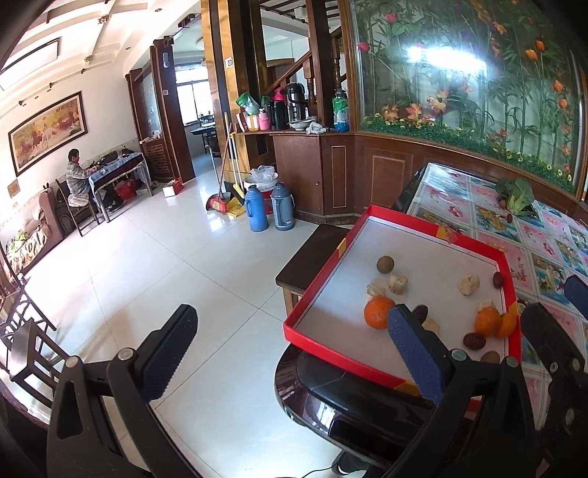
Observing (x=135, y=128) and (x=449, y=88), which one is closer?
(x=449, y=88)

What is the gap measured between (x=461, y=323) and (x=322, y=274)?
179 mm

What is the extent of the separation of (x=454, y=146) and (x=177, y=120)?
345.5cm

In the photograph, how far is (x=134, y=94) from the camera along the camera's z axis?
2.87 m

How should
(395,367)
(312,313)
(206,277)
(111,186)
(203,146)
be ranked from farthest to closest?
(203,146) → (111,186) → (206,277) → (312,313) → (395,367)

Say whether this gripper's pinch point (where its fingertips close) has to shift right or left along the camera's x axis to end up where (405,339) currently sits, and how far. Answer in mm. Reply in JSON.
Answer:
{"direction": "right", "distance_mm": 51}

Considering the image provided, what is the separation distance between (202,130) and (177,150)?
1.05 m

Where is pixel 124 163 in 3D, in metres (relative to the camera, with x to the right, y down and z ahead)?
(-2.392, -1.128, 2.448)

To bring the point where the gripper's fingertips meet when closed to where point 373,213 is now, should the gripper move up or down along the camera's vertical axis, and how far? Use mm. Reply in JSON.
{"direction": "up", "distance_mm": 83}

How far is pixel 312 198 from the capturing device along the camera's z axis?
1.70m

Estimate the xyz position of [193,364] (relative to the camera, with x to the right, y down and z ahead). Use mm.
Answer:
(-475, 593, 906)

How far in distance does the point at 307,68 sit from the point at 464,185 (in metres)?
1.51

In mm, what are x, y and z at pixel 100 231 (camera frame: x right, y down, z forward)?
(-2581, -149, 2243)

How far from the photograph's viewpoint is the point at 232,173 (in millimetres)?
2086

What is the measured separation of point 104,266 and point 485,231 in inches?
99.89

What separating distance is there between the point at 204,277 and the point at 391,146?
1.50 m

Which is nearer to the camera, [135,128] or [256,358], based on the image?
[256,358]

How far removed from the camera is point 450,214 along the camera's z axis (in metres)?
0.40

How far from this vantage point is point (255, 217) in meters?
1.74

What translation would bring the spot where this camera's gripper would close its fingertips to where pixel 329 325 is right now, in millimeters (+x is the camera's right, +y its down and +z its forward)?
(39, 50, 88)

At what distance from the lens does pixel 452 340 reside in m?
0.18

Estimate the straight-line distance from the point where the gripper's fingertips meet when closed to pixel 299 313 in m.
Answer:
0.10

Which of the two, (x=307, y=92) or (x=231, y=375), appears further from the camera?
(x=307, y=92)

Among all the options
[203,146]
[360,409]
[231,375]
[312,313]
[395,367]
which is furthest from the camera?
[203,146]

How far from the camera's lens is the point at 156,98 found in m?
2.48

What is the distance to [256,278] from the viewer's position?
54.41 inches

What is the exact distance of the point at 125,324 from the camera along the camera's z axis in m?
1.09
